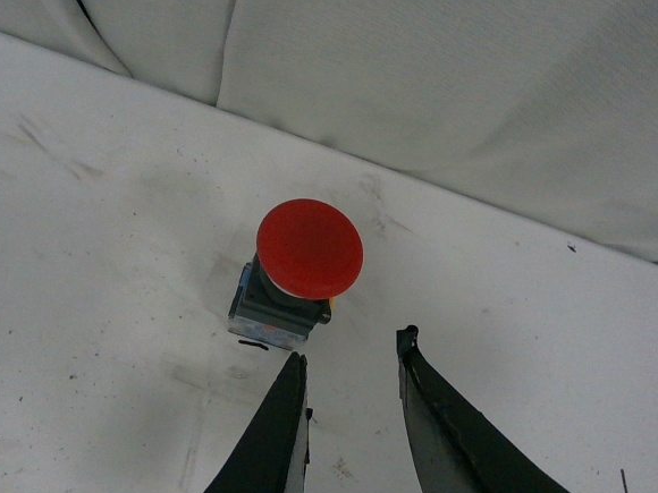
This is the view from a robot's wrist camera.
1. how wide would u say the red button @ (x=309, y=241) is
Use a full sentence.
To grasp the red button @ (x=309, y=241), the gripper must open about 3.7 centimetres.
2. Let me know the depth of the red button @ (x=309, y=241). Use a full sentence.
From where the picture was taken, the red button @ (x=309, y=241) is about 15.4 centimetres away.
